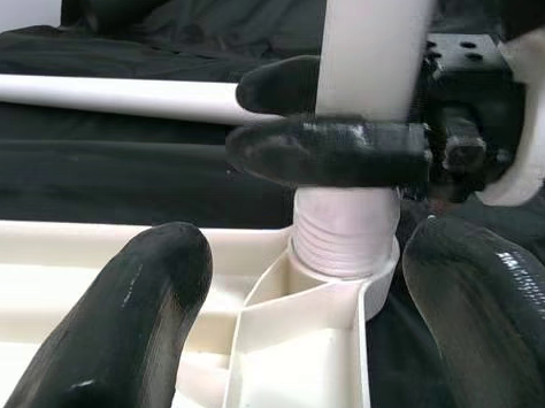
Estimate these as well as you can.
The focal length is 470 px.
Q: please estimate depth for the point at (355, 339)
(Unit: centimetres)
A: Estimated at 19.2 cm.
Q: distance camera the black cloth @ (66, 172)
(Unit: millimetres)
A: It's about 298 mm away.
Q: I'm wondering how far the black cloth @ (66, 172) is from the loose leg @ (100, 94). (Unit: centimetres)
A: It comes to 7.8 cm.
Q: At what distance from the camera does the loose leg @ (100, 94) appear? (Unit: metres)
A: 0.347 m, roughly.
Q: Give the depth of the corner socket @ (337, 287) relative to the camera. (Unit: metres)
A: The depth is 0.199 m.
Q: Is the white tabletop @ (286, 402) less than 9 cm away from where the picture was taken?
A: Nope
